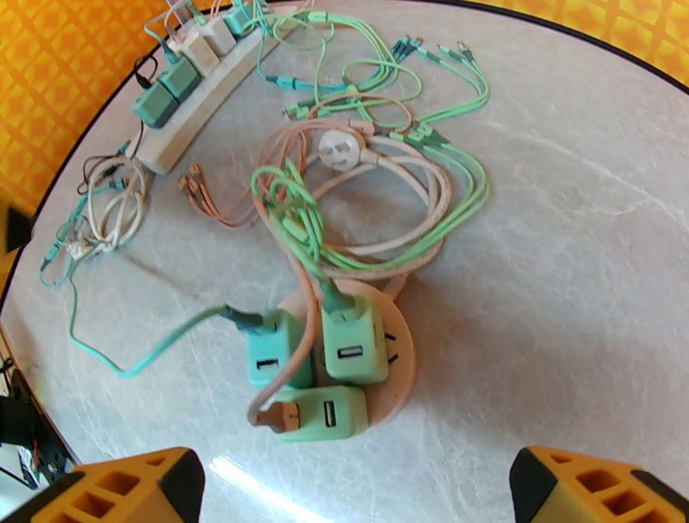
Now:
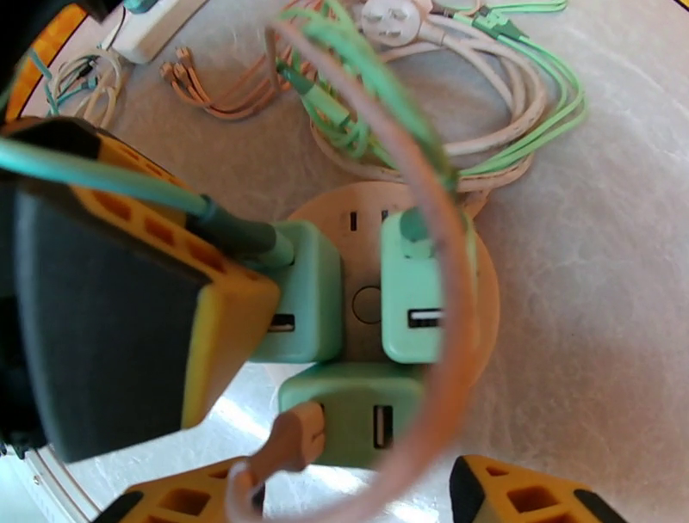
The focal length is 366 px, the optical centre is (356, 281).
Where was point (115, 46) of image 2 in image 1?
[138, 157]
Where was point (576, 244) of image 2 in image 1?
[480, 300]
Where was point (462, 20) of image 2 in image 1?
[396, 137]
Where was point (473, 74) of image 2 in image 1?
[404, 183]
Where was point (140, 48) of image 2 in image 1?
[160, 162]
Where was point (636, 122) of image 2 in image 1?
[541, 192]
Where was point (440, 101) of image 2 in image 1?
[379, 208]
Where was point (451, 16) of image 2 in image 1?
[388, 135]
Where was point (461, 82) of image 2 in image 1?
[394, 191]
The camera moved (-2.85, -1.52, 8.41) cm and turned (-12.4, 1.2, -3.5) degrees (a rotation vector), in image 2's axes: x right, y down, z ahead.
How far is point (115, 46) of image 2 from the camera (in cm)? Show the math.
In image 1: (138, 157)
Lens distortion: too large to triangulate
Depth ≈ 20.1 cm
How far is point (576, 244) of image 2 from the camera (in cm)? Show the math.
In image 1: (480, 300)
Lens distortion: too large to triangulate
Depth ≈ 15.4 cm
